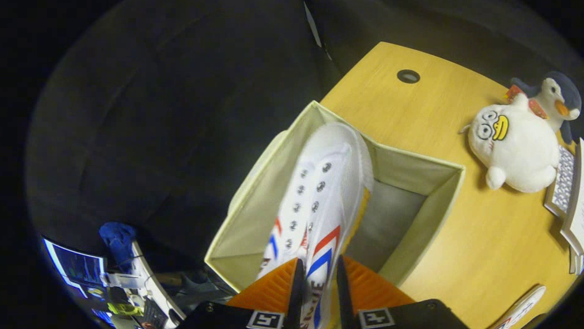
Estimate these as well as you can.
For this image, determine the depth of the desk seen at (474, 245). Use inches.
8.2
The point at (274, 188) closer than the open storage box seen at (413, 165)?
no
The point at (484, 179) — depth, in inches?
9.6
Taking depth into account, what's the distance between the desk seen at (474, 245) and the point at (484, 179), in inches?
5.6
